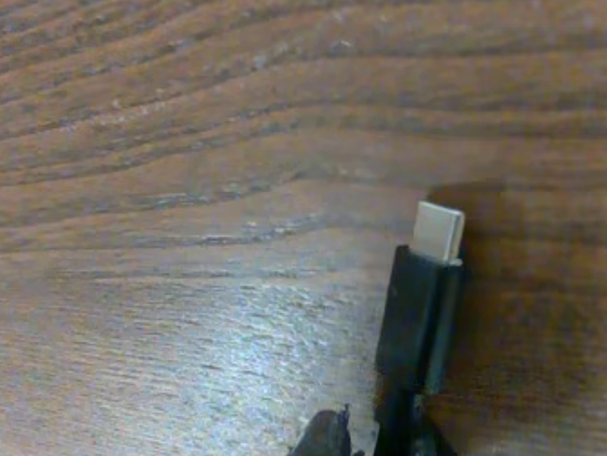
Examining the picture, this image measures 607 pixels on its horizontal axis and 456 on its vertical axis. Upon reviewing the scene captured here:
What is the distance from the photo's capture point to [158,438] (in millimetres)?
138

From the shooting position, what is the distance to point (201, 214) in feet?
0.35

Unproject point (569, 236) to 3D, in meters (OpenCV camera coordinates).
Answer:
(0.035, 0.001, 0.072)

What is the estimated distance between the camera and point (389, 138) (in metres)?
0.08

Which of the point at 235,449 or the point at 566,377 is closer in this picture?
the point at 566,377

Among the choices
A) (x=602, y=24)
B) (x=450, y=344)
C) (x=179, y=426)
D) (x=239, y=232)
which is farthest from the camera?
(x=179, y=426)

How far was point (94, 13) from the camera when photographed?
10.6 cm

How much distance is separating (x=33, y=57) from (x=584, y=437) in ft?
0.39

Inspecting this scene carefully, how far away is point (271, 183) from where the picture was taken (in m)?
0.10

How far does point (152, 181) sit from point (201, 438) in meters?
0.06

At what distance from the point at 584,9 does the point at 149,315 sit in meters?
0.10

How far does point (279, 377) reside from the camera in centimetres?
11.0

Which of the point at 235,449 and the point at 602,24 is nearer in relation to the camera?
the point at 602,24

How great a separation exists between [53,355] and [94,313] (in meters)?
0.02

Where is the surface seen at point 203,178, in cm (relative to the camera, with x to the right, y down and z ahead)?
(-1.7, -0.9, 10.5)

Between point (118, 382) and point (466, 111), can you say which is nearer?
point (466, 111)

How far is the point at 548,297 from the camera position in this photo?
0.251 feet

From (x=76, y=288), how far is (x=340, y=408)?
6.7cm

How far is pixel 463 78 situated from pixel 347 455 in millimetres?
59

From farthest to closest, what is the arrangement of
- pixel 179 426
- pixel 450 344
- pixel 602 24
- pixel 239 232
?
pixel 179 426, pixel 239 232, pixel 450 344, pixel 602 24

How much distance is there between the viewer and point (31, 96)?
0.12 meters

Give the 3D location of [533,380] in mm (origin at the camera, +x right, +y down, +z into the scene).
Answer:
(34, 22, 82)

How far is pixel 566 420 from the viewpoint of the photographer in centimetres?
8.1
